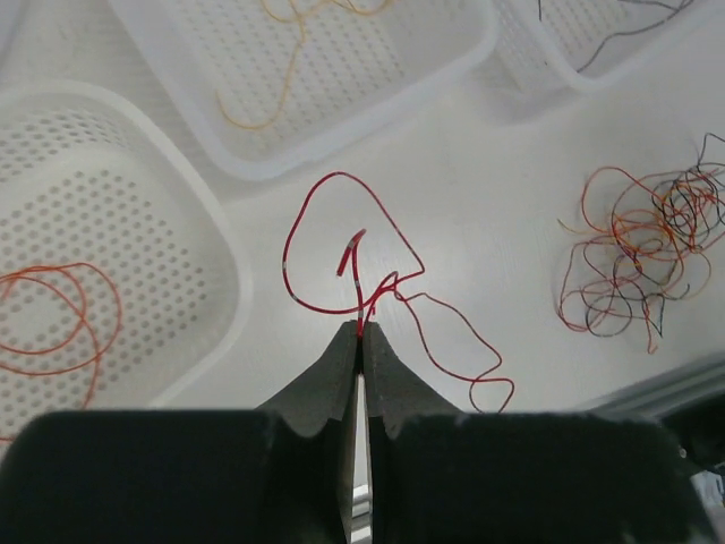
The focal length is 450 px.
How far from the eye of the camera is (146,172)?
0.40m

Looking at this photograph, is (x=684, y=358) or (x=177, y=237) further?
(x=684, y=358)

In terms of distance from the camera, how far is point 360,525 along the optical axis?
0.09 m

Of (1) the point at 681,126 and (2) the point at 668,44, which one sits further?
(1) the point at 681,126

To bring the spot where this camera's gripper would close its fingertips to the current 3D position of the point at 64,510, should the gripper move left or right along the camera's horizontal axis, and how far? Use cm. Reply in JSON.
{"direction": "left", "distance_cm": 1.7}

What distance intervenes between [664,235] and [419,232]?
0.29 meters

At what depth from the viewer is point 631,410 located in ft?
1.61

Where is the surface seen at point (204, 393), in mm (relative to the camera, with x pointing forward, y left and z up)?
(413, 140, -102)

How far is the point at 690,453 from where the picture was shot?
19.58 inches

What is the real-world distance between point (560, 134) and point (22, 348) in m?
0.57

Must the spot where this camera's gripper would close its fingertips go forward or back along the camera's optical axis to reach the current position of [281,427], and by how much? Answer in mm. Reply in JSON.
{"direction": "back", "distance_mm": 115}

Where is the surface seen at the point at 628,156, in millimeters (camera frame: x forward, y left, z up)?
(497, -314, 145)

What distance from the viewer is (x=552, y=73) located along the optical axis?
384mm

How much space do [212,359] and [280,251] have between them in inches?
5.31

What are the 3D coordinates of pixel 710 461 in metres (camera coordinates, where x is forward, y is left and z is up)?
(0.492, -0.406, -0.202)

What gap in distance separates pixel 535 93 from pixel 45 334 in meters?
0.54

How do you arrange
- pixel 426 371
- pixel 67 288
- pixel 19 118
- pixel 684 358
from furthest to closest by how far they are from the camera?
1. pixel 684 358
2. pixel 426 371
3. pixel 67 288
4. pixel 19 118

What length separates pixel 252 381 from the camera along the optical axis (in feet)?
1.38

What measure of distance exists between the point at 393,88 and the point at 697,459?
53.5 centimetres

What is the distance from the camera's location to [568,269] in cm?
47.6

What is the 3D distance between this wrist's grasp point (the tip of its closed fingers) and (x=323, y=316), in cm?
28.5

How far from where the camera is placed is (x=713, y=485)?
50.7 centimetres

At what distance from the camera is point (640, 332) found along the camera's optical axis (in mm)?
491

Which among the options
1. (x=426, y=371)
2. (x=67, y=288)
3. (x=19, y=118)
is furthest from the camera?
(x=426, y=371)

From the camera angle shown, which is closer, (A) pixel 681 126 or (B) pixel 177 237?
(B) pixel 177 237

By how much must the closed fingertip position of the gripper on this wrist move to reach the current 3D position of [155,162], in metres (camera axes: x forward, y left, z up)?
(0.210, 0.160, 0.115)

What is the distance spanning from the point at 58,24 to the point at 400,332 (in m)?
0.42
